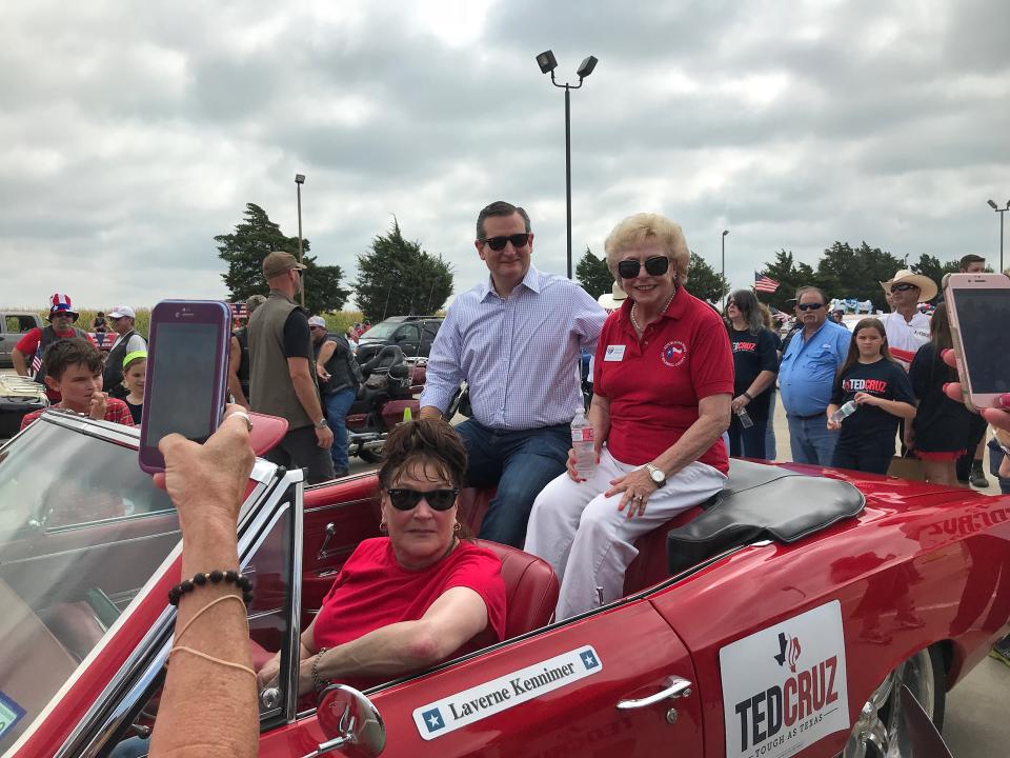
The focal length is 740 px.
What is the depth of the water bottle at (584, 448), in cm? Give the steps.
Endpoints: (580, 408), (585, 480)
True size ≈ 26.3 cm
Size in pixels = √((585 - 580)² + (480 - 408)²) = 72 px
Depth = focal length × true size / size in pixels = 740 × 26.3 / 72 = 270.3 cm
